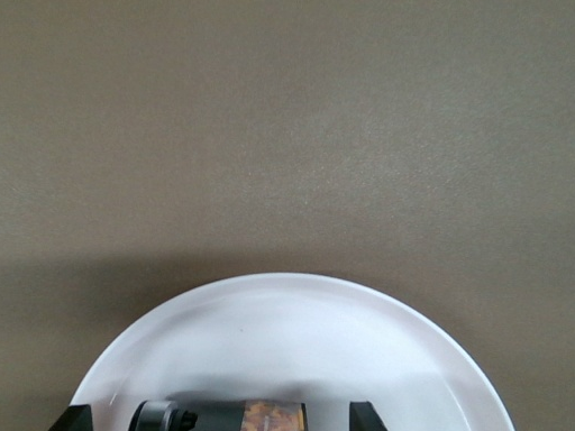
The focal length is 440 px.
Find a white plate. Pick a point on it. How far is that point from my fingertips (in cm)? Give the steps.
Where the fingertips would meet: pixel (220, 411), depth ≈ 16.4 cm
White plate: pixel (322, 341), depth ≈ 17.7 cm
Forward = object depth - fingertip depth = 17.7 - 16.4 = 1.3 cm
Right of the fingertips ≈ 4.1 cm
Down from the fingertips ≈ -2.4 cm
Distance = √(forward² + right² + down²) = √(1.3² + 4.1² + (-2.4)²) = 4.9 cm
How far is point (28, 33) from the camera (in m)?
0.18
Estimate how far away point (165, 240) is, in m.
0.19
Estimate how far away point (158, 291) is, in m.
0.19
